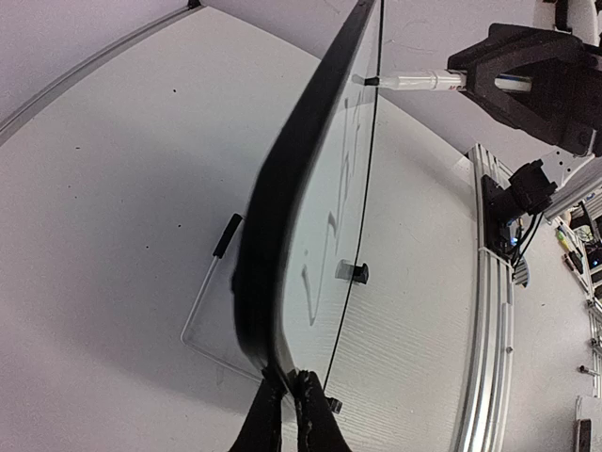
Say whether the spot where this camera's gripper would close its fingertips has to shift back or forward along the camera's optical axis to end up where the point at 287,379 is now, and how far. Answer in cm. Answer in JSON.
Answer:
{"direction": "back", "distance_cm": 1.9}

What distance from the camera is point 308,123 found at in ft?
0.156

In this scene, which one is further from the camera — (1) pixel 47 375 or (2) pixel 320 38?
(2) pixel 320 38

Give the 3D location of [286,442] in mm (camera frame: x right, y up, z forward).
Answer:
(-7, -221, 267)

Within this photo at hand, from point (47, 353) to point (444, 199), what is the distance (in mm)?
614

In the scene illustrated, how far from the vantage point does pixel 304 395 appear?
0.076 metres

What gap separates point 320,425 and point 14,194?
0.395 meters

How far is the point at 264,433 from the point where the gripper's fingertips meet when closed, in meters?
0.034

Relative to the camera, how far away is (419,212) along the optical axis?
489 millimetres

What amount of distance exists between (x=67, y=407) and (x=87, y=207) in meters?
0.208

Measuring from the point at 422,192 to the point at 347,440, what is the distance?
1.315ft

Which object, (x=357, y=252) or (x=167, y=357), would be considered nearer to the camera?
(x=167, y=357)

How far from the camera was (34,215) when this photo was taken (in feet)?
0.893

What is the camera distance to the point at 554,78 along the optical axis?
4.79 inches

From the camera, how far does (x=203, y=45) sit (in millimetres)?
510

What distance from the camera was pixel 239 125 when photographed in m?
0.439

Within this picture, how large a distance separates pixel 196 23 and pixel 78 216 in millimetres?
471

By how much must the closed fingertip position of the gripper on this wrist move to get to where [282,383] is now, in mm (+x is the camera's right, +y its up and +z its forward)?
(-3, 10, -19)

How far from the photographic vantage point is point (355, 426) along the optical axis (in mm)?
290

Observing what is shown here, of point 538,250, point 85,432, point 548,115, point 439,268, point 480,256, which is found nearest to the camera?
point 548,115

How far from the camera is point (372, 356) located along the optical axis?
0.338 metres

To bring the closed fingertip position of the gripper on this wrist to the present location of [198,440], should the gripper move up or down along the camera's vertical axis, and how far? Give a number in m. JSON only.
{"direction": "down", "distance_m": 0.148}

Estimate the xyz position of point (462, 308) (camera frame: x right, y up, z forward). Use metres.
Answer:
(0.255, -0.132, 0.425)

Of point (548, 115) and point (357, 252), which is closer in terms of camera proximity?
point (548, 115)

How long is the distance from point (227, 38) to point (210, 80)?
6.08 inches

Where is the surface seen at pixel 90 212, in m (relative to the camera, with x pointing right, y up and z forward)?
(-0.220, 0.009, 0.301)

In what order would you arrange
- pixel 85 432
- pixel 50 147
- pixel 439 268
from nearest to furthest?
pixel 85 432, pixel 50 147, pixel 439 268
